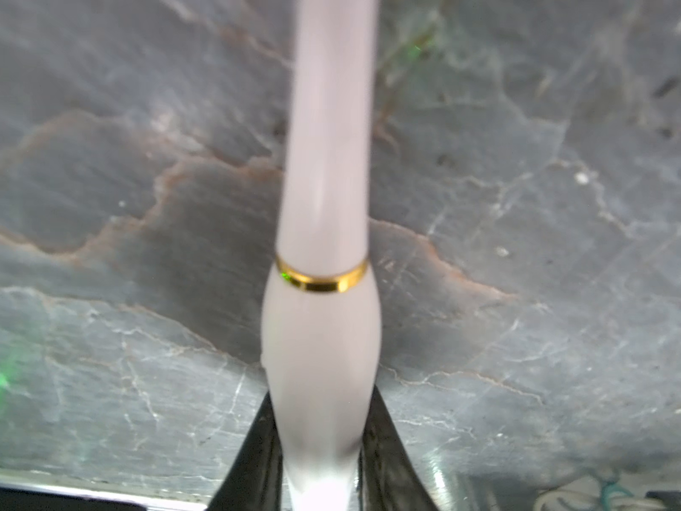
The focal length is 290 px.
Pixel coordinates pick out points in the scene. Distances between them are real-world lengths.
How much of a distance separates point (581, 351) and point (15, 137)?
0.12 meters

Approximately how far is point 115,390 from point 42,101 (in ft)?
0.24

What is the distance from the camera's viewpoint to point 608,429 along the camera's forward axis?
11.5 centimetres

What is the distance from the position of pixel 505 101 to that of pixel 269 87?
1.24 inches

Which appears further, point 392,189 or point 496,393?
point 496,393

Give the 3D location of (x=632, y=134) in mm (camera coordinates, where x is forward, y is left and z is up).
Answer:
(45, -43, 17)

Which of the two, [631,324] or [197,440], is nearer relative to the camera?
[631,324]

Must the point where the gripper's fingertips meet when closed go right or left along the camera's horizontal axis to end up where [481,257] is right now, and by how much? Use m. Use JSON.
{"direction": "right", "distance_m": 0.033}

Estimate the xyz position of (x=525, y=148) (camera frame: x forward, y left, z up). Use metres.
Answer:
(0.044, -0.027, 0.015)

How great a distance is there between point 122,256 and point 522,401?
117mm

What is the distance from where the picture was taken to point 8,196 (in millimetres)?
41

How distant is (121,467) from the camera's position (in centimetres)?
11.5

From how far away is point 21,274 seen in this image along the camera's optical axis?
5.1 centimetres

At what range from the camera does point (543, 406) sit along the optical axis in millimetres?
100

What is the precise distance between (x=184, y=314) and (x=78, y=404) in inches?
2.26

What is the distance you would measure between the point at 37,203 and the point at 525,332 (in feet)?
0.33

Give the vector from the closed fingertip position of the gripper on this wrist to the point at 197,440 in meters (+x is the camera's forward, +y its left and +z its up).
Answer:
(0.004, 0.045, -0.015)

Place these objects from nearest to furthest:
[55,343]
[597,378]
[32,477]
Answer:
1. [55,343]
2. [597,378]
3. [32,477]

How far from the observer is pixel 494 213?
5.0cm

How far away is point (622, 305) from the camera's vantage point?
0.07 m

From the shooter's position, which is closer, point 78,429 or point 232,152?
point 232,152

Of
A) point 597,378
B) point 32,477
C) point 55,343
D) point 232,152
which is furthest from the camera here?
point 32,477

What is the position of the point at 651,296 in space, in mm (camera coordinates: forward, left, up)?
(68, -68, -8)

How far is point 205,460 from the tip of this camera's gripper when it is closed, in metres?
0.06

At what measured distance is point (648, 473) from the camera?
14.9 cm

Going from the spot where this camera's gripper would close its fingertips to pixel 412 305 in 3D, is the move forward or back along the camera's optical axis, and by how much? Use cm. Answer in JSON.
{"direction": "back", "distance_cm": 3.5}

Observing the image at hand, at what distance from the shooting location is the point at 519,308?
0.07 metres
